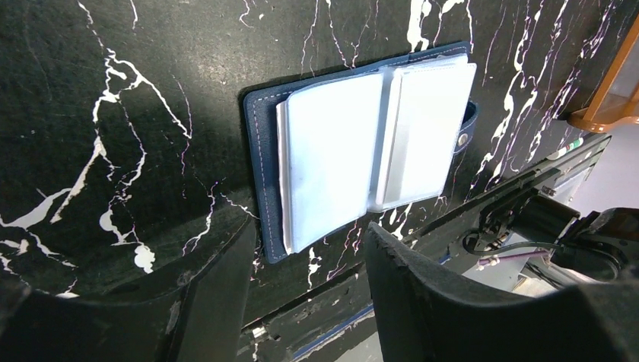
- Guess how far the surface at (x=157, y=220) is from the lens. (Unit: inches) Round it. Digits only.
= 6
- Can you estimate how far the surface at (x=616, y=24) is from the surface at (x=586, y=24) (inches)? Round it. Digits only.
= 3
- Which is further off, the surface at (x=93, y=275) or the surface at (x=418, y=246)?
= surface at (x=418, y=246)
